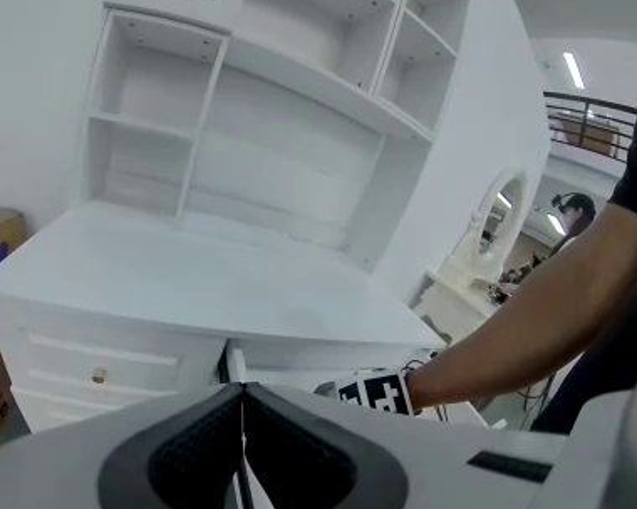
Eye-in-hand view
[request] Which is the far one, the spot at pixel (274,188) or the spot at pixel (109,354)?
[reply] Probably the spot at pixel (274,188).
[request] Depth reading at the spot at pixel (253,82)?
[reply] Maybe 27.9in.
[request] Can you tell if the spot at pixel (424,270) is closer to the camera than the spot at pixel (155,64)?
[reply] No
[request] How far apart are the spot at pixel (274,188) and the spot at pixel (31,196) in real space, point to point?
[reply] I'd say 34.1in.
[request] How far away does the spot at pixel (346,84) sit from the point where this was shot?
[reply] Approximately 24.5in.
[request] distance camera the spot at pixel (31,196)
[reply] Estimated at 18.4in.
[request] Measure the straight-line distance from the spot at pixel (109,354) to the spot at pixel (253,82).
[reply] 33.2in or so.
